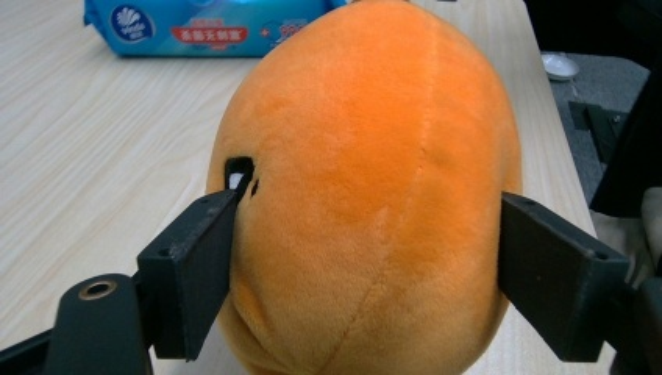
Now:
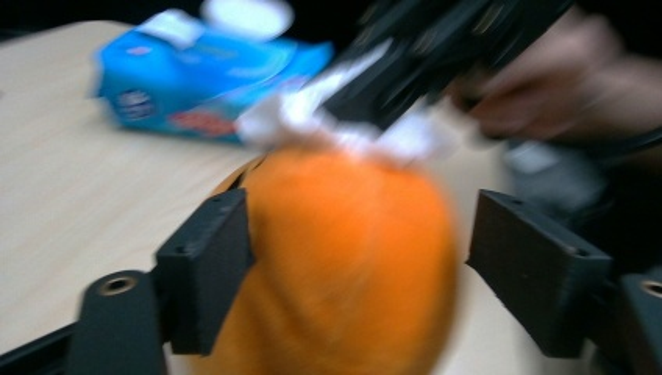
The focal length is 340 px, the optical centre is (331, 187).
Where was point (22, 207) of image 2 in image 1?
[37, 141]
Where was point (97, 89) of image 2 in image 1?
[85, 12]
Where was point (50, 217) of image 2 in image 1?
[67, 148]
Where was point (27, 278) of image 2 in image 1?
[58, 204]
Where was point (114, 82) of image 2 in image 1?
[99, 2]
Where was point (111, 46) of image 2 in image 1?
out of view
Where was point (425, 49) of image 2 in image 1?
out of view
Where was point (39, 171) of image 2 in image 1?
[46, 107]
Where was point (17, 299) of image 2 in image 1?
[54, 223]
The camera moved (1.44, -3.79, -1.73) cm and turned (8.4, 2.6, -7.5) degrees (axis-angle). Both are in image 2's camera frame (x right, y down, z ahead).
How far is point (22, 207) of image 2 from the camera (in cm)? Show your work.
In image 1: (37, 141)
Lens distortion: small
Without the rotation = (37, 141) rotated by (-8.4, -2.6, 7.5) degrees = (20, 150)
Shift in y = 150 - 207 = -57 px
Pixels from centre = 150 - 187 = -37 px
Depth = (focal length * move down - pixels from centre * move ahead) / shift = (340 * (-3.79) - (-37) * (-1.73)) / (-57) = (-1288.6 - 64.01) / (-57) = -1352.61 / (-57) = 23.7 cm
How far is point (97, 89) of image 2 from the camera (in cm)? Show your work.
In image 1: (85, 12)
Lens distortion: small
Without the rotation = (85, 12) rotated by (-8.4, -2.6, 7.5) degrees = (100, 37)
Shift in y = 37 - 89 = -52 px
Pixels from centre = 37 - 187 = -150 px
Depth = (focal length * move down - pixels from centre * move ahead) / shift = (340 * (-3.79) - (-150) * (-1.73)) / (-52) = (-1288.6 - 259.5) / (-52) = -1548.1 / (-52) = 29.8 cm
